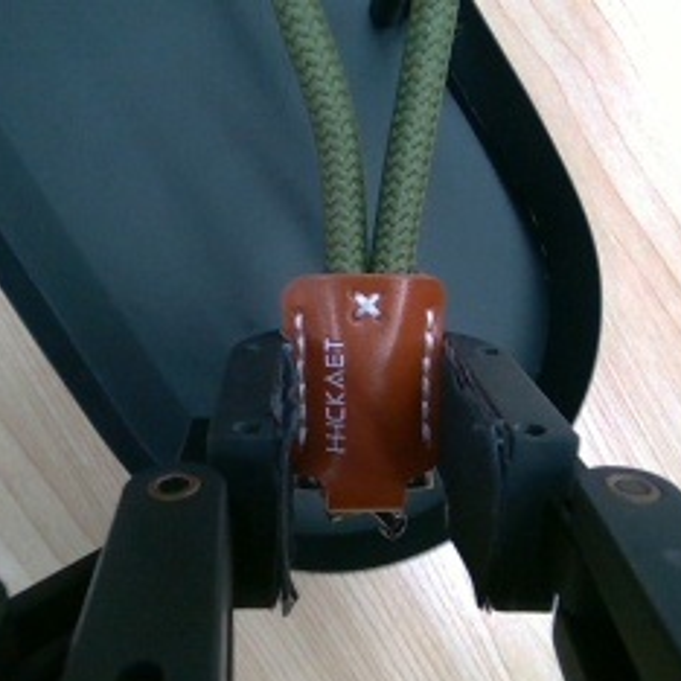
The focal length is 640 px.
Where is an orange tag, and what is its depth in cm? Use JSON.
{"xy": [359, 318], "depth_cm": 9.5}
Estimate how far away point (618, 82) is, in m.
0.217
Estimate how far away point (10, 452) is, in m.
0.198
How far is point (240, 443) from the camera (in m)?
0.075
